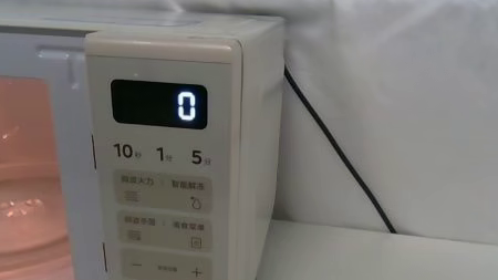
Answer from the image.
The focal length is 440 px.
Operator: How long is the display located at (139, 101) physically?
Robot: 5.2 centimetres
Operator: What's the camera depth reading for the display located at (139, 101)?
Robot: 23.2 centimetres
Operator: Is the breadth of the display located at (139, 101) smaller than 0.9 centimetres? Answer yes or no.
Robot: no
